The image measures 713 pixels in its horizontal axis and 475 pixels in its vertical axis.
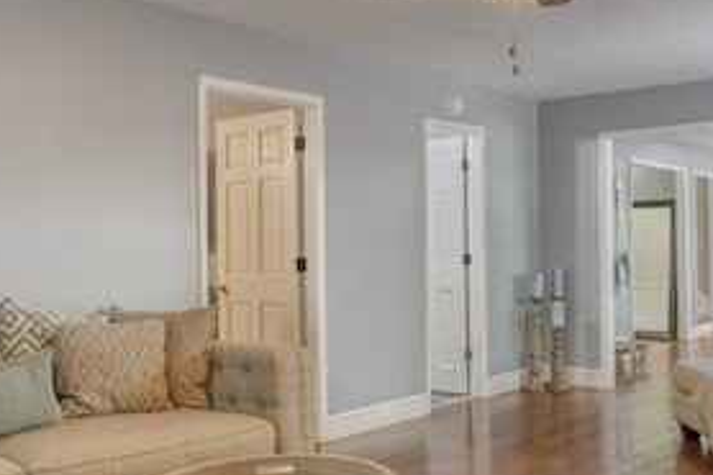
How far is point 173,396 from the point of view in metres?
3.69

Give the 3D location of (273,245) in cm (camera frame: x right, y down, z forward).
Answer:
(-48, 5, 526)

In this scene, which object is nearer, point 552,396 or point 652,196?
point 552,396

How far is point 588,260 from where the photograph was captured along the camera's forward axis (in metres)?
6.54

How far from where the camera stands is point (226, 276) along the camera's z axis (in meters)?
5.61

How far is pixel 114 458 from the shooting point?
304 centimetres

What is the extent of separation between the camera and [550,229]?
22.2 ft

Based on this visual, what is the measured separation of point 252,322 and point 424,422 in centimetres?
129

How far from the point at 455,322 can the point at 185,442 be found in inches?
137

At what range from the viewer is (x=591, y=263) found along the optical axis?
6523 mm

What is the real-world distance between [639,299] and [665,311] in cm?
37

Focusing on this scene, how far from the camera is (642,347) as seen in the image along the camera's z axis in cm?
726

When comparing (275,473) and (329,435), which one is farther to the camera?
(329,435)

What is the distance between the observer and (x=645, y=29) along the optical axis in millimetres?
4504

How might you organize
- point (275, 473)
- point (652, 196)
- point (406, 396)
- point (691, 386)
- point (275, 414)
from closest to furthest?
point (275, 473)
point (275, 414)
point (691, 386)
point (406, 396)
point (652, 196)

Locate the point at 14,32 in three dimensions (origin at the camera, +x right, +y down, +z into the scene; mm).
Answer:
(-1448, -889, 3898)

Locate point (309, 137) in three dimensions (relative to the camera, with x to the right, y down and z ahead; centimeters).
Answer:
(-26, -60, 511)

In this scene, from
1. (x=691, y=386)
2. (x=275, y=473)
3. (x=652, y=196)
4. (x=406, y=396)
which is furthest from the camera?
(x=652, y=196)

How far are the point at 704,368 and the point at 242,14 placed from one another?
3.13 metres

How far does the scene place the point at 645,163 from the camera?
836 cm

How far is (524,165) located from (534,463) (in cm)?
308

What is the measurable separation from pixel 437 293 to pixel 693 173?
4510 millimetres

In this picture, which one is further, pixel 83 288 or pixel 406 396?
pixel 406 396
